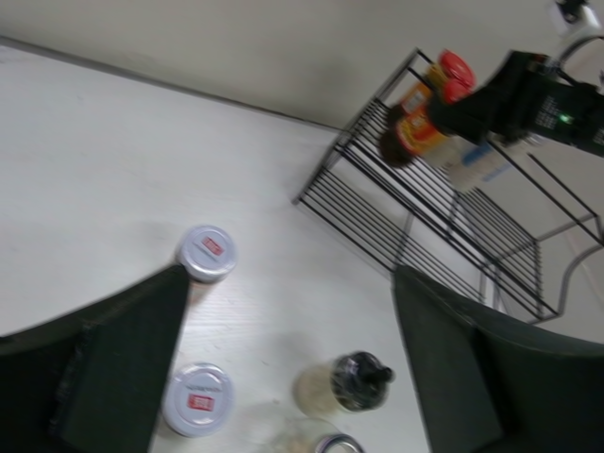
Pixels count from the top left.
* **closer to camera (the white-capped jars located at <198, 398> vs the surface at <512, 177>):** the white-capped jars located at <198, 398>
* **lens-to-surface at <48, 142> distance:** 45 centimetres
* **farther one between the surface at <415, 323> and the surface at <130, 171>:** the surface at <130, 171>
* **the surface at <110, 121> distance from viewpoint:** 51 centimetres
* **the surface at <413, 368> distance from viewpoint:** 12 centimetres
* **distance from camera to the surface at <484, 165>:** 58 centimetres
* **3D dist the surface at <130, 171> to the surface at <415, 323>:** 47 centimetres
